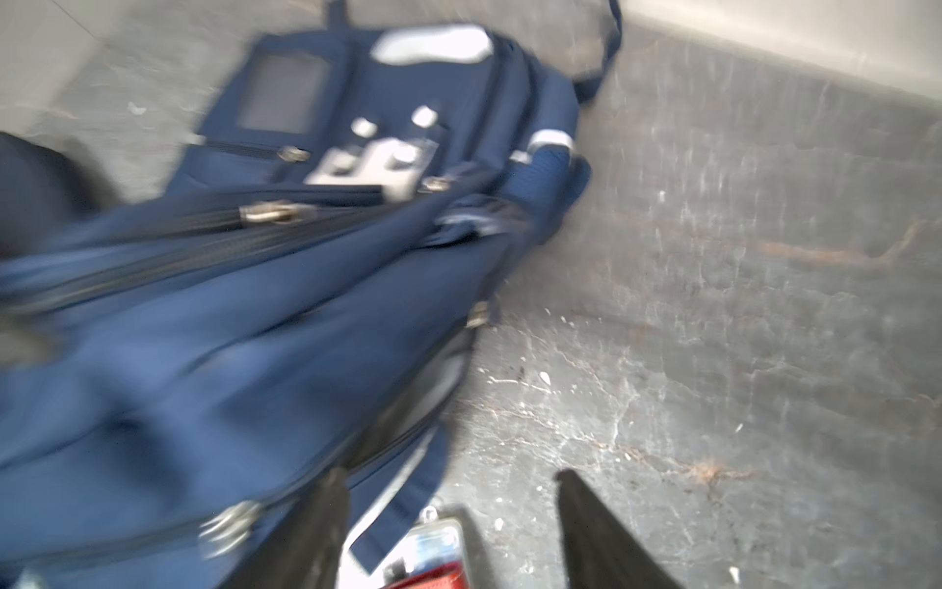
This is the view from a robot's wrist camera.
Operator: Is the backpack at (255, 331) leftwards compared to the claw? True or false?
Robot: true
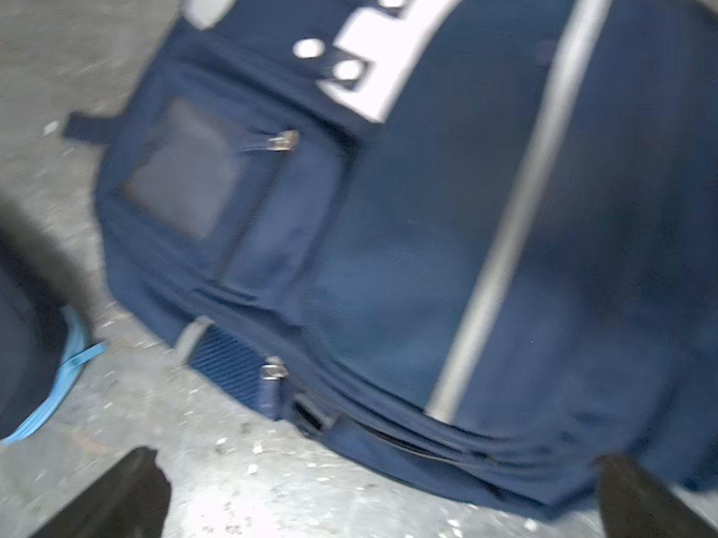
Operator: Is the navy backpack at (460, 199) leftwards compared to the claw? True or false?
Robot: false
